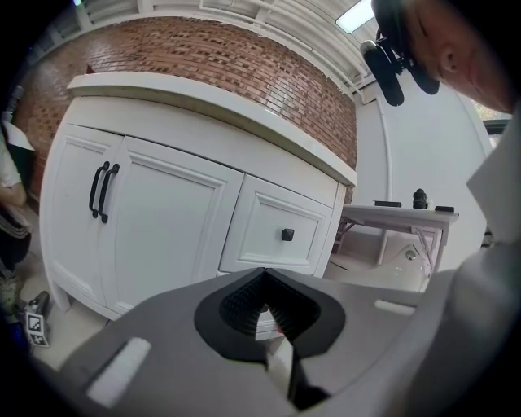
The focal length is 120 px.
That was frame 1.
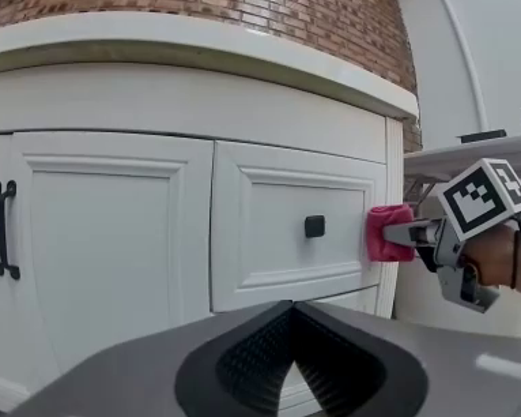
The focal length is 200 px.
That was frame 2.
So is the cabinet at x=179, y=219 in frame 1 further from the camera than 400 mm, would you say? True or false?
false
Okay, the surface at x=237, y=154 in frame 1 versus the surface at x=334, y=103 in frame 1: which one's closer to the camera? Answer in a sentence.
It looks like the surface at x=237, y=154 in frame 1 is nearer.
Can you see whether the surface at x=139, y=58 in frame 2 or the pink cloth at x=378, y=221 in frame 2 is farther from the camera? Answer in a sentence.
I think the pink cloth at x=378, y=221 in frame 2.
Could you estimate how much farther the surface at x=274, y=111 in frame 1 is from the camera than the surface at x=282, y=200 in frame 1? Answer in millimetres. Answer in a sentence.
The surface at x=274, y=111 in frame 1 is 465 mm farther back.
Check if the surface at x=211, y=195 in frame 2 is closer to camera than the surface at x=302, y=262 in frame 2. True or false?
true
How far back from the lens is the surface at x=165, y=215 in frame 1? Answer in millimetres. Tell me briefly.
Close to 207 mm.
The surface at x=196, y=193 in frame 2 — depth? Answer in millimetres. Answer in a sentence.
Its depth is about 247 mm.
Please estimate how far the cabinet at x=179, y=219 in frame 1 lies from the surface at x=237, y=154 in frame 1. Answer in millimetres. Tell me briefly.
~179 mm
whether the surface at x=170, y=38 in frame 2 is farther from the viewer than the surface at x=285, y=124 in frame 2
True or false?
false
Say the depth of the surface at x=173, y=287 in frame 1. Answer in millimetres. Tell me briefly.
215 mm from the camera.
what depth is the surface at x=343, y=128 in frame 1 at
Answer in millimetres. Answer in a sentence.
The camera is 1056 mm from the surface at x=343, y=128 in frame 1.
